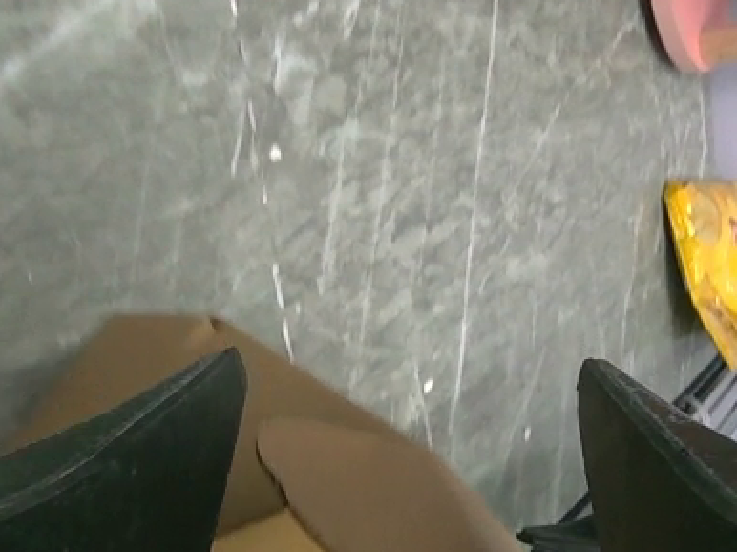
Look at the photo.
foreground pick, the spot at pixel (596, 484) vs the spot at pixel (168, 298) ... spot at pixel (596, 484)
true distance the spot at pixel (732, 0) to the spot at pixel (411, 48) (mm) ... 536
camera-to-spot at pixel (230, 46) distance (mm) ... 278
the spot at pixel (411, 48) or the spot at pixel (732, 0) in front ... spot at pixel (411, 48)
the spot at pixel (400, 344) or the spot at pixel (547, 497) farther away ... spot at pixel (547, 497)
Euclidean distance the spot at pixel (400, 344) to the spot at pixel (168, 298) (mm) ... 127
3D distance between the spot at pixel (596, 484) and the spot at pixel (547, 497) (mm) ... 358
